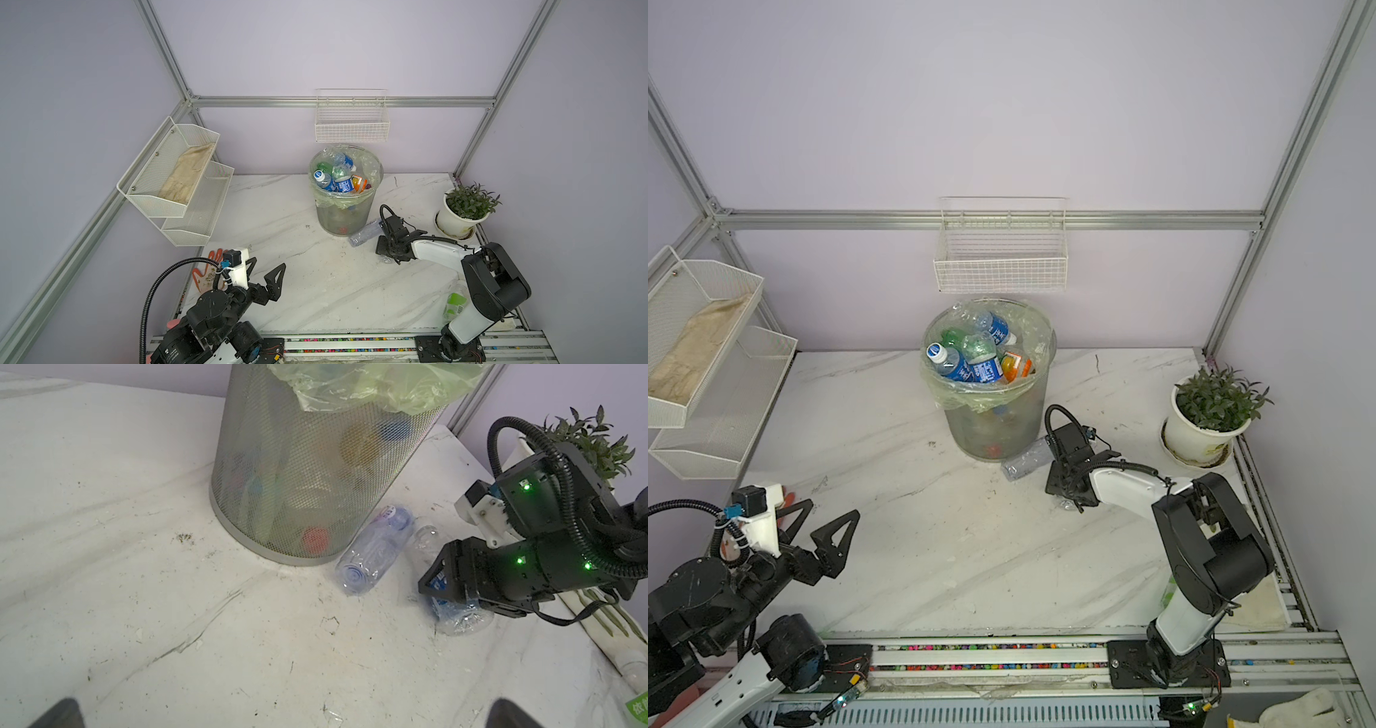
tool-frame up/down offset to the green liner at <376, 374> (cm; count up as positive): 2.8
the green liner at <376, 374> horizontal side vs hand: right
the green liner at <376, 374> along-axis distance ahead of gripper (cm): 25.2
